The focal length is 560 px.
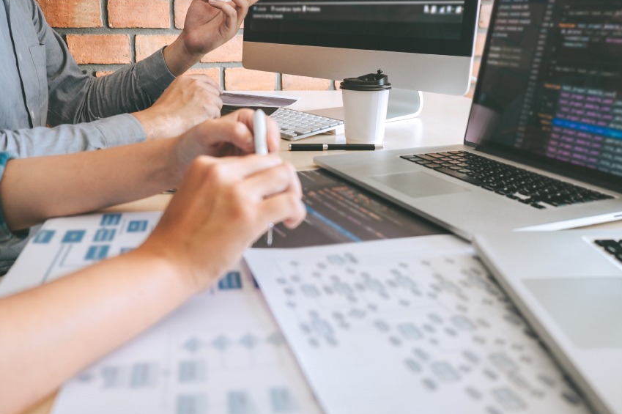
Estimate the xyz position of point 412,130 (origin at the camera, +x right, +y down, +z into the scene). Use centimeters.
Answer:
(20, -15, 109)

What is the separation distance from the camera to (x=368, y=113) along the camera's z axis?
92 centimetres

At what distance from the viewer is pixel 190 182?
434 mm

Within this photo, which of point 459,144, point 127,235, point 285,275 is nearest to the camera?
point 285,275

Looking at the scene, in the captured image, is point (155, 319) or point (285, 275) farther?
point (285, 275)

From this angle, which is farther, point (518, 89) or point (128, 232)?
point (518, 89)

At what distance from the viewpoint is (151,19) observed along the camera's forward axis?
5.49 ft

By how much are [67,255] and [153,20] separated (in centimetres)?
135

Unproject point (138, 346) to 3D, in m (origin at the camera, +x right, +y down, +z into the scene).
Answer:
(-0.11, 0.09, 0.37)

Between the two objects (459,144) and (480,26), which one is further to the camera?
(480,26)

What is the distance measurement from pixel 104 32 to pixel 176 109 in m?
0.89

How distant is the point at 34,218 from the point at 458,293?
0.46 meters

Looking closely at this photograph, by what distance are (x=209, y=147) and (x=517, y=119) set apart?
44 centimetres

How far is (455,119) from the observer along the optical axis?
4.03ft

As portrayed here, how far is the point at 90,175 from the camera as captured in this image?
24.3 inches

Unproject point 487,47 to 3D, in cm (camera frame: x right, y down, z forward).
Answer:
(27, -24, 84)

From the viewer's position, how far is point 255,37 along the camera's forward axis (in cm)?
131

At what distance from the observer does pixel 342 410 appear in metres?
0.30

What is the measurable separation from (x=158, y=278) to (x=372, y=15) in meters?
0.80

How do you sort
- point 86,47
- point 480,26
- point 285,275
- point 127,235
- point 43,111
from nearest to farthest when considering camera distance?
point 285,275
point 127,235
point 43,111
point 86,47
point 480,26

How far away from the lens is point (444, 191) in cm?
64

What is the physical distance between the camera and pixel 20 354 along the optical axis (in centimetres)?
33

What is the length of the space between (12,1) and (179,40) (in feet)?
1.08
